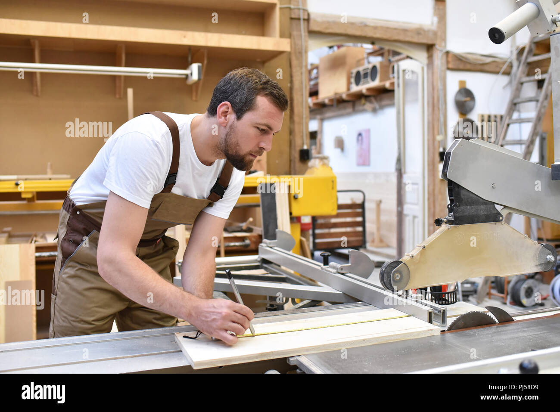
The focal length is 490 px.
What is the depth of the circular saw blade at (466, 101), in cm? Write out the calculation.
Endpoints: (464, 87), (464, 115)
Physical span ~ 30.1 cm
Span in the image = 115 - 87 = 28 px
Depth = focal length * physical span / span in the image = 490 * 30.1 / 28 = 526.8 cm
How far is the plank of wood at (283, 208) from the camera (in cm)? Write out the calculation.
Endpoints: (280, 182), (284, 231)
Physical span ~ 36.0 cm
Span in the image = sqrt((284 - 280)**2 + (231 - 182)**2) = 49 px
Depth = focal length * physical span / span in the image = 490 * 36.0 / 49 = 360.0 cm
